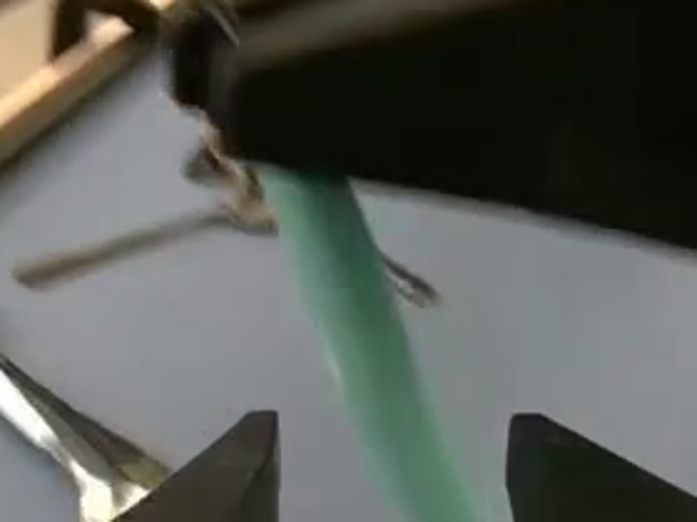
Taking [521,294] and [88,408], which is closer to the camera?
[88,408]

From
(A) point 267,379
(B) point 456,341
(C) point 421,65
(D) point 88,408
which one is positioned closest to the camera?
(C) point 421,65

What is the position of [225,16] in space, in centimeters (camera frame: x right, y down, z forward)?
(-1.2, -2.3, 7.8)

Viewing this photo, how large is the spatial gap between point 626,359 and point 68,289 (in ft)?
1.003

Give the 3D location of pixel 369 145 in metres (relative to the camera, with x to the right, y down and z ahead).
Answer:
(0.002, -0.012, 0.084)

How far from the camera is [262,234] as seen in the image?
0.459 metres

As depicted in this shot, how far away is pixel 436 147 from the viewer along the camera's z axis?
0.282 ft

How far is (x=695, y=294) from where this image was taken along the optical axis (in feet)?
1.708

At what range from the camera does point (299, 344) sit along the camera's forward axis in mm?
408

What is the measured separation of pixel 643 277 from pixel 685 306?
31 millimetres

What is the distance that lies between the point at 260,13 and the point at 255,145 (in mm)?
13

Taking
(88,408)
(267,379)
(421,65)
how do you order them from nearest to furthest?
(421,65) → (88,408) → (267,379)

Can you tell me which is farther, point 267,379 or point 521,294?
point 521,294

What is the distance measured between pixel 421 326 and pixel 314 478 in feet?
0.390

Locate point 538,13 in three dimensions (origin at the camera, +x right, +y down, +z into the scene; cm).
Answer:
(1.9, -2.4, 8.1)

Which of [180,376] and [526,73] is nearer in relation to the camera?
[526,73]

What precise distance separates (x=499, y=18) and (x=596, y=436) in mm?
369

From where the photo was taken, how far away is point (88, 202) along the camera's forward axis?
1.457 ft

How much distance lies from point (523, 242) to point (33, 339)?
11.81 inches

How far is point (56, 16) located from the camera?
563mm

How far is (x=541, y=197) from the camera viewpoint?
9.3 cm

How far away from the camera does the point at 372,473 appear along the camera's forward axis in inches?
14.24

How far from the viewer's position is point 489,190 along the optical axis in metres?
0.091
